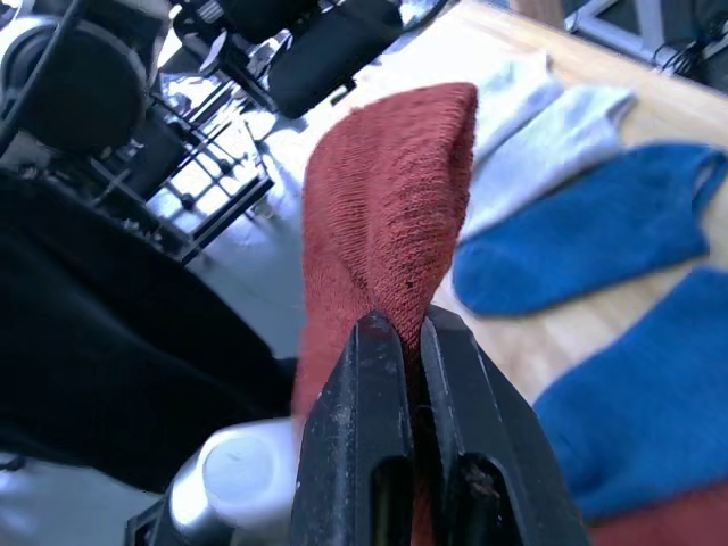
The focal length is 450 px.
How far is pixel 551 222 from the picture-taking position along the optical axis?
30.3cm

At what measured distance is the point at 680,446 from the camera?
20.8 centimetres

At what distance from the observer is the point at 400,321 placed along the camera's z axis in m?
0.09

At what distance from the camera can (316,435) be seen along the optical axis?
0.212ft

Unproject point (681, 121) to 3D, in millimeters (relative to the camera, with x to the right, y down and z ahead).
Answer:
(212, -101, 299)

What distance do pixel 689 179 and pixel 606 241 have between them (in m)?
0.06

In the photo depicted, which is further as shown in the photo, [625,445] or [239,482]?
[239,482]

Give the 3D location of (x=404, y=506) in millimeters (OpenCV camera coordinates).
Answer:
(5, 32, 61)

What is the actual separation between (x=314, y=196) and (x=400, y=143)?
0.03 m

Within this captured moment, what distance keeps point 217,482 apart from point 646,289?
319 mm

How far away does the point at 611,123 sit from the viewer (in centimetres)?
32.2

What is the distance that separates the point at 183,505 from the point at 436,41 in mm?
576

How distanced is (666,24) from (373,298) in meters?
1.41

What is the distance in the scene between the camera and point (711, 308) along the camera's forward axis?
0.23 metres

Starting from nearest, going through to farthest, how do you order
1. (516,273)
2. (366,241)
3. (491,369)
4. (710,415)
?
(491,369)
(366,241)
(710,415)
(516,273)

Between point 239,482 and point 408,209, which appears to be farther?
point 239,482

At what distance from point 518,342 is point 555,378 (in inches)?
1.26

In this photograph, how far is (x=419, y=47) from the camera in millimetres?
592

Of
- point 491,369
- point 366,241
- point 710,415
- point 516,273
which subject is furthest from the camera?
point 516,273

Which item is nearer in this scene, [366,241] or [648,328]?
[366,241]

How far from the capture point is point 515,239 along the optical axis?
1.011ft

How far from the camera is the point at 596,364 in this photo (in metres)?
0.24

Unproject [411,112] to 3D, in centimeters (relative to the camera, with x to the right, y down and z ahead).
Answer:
(1.0, -3.5, 9.9)
